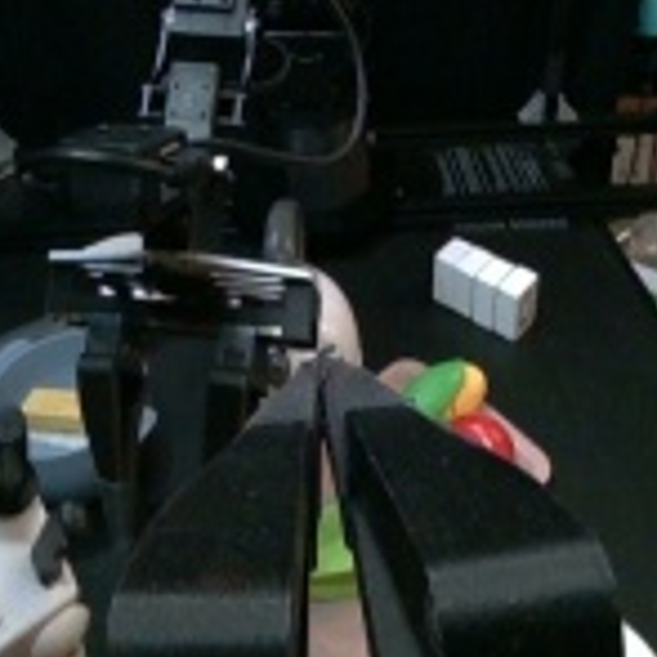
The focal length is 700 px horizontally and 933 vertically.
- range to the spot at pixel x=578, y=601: 2.5 in.
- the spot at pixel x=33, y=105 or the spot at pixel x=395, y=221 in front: The spot at pixel x=395, y=221.
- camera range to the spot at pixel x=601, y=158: 37.1 in.
